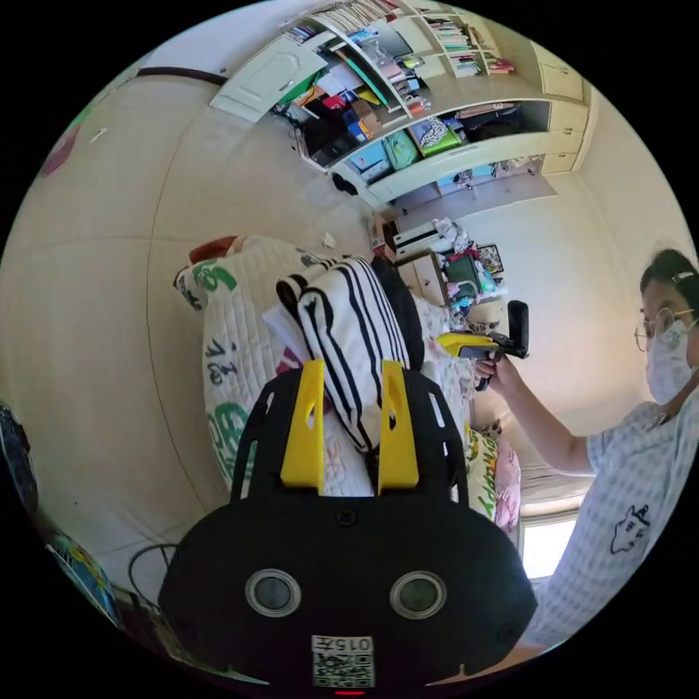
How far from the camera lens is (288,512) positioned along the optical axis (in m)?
0.046

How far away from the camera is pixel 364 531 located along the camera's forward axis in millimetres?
42

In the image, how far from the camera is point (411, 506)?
1.86 inches

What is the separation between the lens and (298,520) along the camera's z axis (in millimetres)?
44

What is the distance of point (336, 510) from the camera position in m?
0.047
